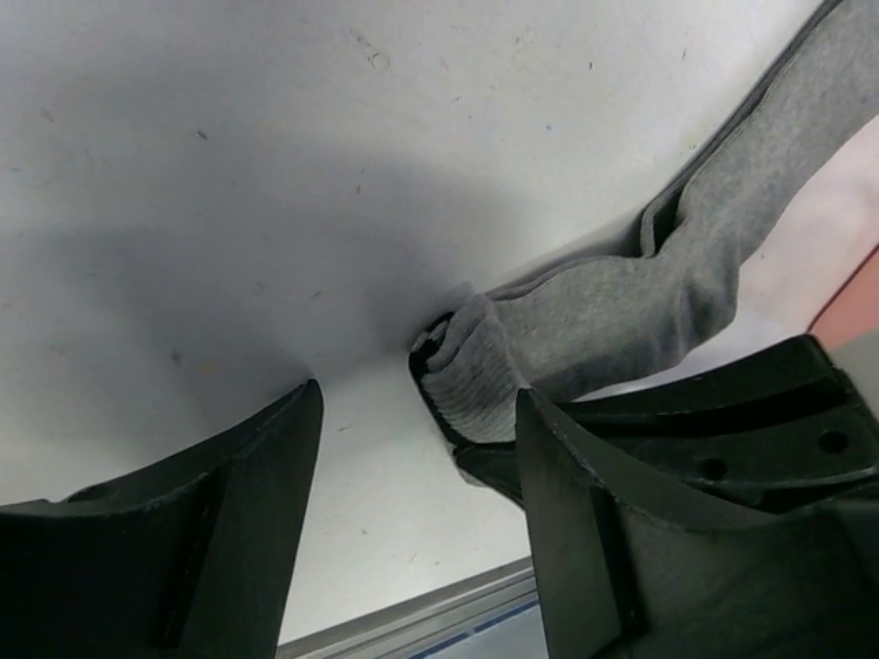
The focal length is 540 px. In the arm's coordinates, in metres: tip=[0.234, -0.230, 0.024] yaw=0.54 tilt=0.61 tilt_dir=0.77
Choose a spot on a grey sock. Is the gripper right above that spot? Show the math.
Grey sock: pixel (602, 321)
Spot straight below the gripper: (385, 360)
Error right in the picture ≈ 0.083 m
Error up in the picture ≈ -0.016 m, after correcting for the viewing angle (in raw pixels, the point is above the landing spot)
Picture right, in the arm's axes = (cos(yaw), sin(yaw)) = (cos(0.54), sin(0.54)) = (0.858, 0.514)
Picture up, in the arm's axes = (-sin(yaw), cos(yaw)) = (-0.514, 0.858)
Move = error right * picture right + error up * picture up = 0.083 * (0.858, 0.514) + (-0.016) * (-0.514, 0.858) = (0.079, 0.029) m
Goal = tip + move = (0.234, -0.230) + (0.079, 0.029) = (0.313, -0.201) m
Distance to move = sqrt(0.079^2 + 0.029^2) = 0.084 m
Lined up (within 0.02 m)? 0.084 >= 0.02, so no
